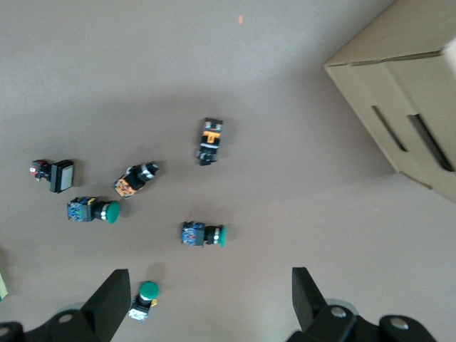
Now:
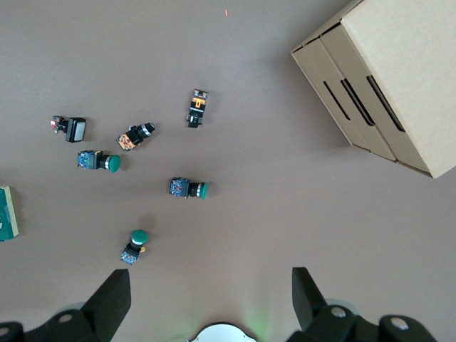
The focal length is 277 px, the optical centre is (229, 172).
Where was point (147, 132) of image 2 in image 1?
[149, 175]
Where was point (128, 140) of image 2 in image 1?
[127, 186]
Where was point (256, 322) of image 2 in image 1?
out of view
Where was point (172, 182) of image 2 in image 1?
[184, 229]
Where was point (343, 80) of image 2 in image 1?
[412, 116]
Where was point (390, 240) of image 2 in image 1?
[440, 274]
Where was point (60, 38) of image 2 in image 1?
[30, 65]
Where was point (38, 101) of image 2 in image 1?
[11, 144]
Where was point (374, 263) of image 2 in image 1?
[421, 299]
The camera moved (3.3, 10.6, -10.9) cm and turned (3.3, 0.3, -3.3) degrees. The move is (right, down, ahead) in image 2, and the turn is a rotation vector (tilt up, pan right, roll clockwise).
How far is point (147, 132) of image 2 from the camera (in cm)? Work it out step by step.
In image 1: (149, 175)
Lens distortion: small
Corrected for the turn = (149, 175) rotated by (-3.3, -0.3, 3.3) degrees = (147, 186)
Parallax in y = 186 - 132 = 54 px
Pixels from centre = 186 - 172 = 14 px
Depth = (focal length * move down - pixels from centre * move ahead) / parallax = (277 * 10.6 - 14 * (-10.9)) / 54 = (2936.2 - (-152.6)) / 54 = 3088.8 / 54 = 57.2 cm
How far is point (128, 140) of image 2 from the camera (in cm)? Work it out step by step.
In image 1: (127, 186)
Lens distortion: small
Corrected for the turn = (127, 186) rotated by (-3.3, -0.3, 3.3) degrees = (124, 196)
Parallax in y = 196 - 140 = 56 px
Pixels from centre = 196 - 172 = 24 px
Depth = (focal length * move down - pixels from centre * move ahead) / parallax = (277 * 10.6 - 24 * (-10.9)) / 56 = (2936.2 - (-261.6)) / 56 = 3197.8 / 56 = 57.1 cm
